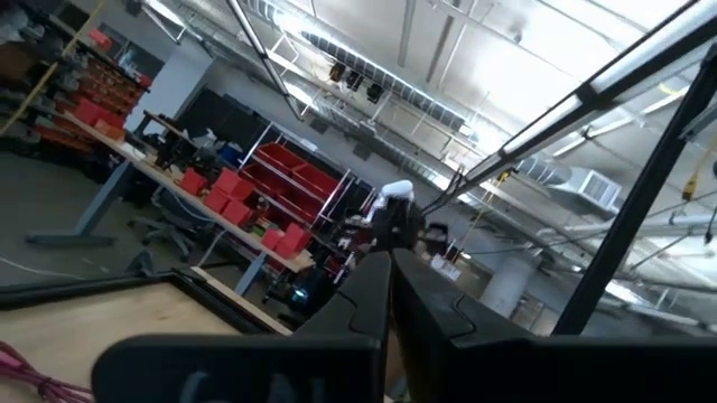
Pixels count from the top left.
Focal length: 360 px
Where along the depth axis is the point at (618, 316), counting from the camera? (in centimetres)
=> 436 centimetres
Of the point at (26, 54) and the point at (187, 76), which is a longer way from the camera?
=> the point at (187, 76)
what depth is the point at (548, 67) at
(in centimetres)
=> 261 centimetres
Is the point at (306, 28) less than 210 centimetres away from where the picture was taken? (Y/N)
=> N
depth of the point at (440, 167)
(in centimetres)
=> 460 centimetres
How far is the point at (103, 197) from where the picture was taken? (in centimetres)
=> 259 centimetres
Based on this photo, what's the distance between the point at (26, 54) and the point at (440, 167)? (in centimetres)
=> 400 centimetres
